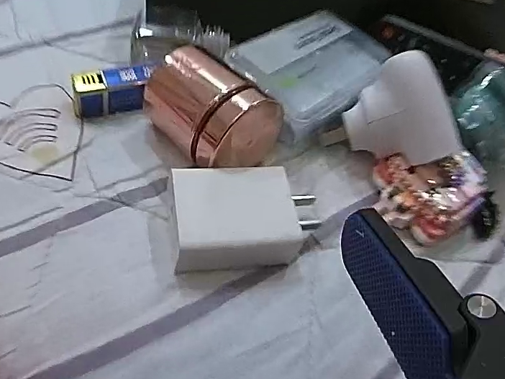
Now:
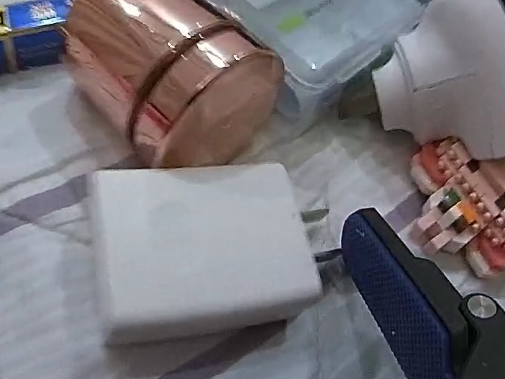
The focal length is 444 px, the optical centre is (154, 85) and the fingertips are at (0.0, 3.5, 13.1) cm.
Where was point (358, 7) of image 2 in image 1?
[336, 69]
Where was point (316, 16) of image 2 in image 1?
[306, 77]
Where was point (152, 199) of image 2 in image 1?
[205, 185]
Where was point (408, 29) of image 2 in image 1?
[369, 83]
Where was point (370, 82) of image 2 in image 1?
[341, 119]
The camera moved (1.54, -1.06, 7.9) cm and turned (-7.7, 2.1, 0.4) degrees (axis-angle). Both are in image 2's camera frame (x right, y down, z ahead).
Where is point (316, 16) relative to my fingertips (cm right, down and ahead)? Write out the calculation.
Same point in image 1: (306, 77)
Lens distortion: small
With the camera's turn undone = (306, 77) rotated by (7.7, -2.1, -0.4) degrees = (289, 16)
Parallax in x = 289 − 316 = -27 px
Pixels from centre = 289 − 154 = 135 px
Depth = (focal length × move right − pixels from centre × move ahead) / parallax = (444 × 1.54 − 135 × 7.9) / (-27) = (683.76 − 1066.5) / (-27) = -382.74 / (-27) = 14.2 cm
Right of the camera ≈ 5.5 cm
Down from the camera ≈ -2.4 cm
Offset = (right, down, depth) − fingertips = (5.5, -2.4, 14.2) − (0.0, 3.5, 13.1) = (5.5, -5.9, 1.1) cm
Between the fingers? no
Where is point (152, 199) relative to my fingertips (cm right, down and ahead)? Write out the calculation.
Same point in image 1: (205, 185)
Lens distortion: small
With the camera's turn undone = (205, 185) rotated by (7.7, -2.1, -0.4) degrees = (188, 123)
Parallax in y = 123 − 199 = -76 px
Pixels from centre = 123 − 85 = 38 px
Depth = (focal length × move down − pixels from centre × move ahead) / parallax = (444 × (-1.06) − 38 × 7.9) / (-76) = (-470.64 − 300.2) / (-76) = -770.84 / (-76) = 10.1 cm
Right of the camera = (x − centre x) × depth / focal length = (152 − 154) × 10.1 / 444 = 0.0 cm
Down from the camera = (y − centre y) × depth / focal length = (199 − 85) × 10.1 / 444 = 2.6 cm
Offset = (right, down, depth) − fingertips = (0.0, 2.6, 10.1) − (0.0, 3.5, 13.1) = (0.0, -0.9, -3.0) cm
Between the fingers? maybe
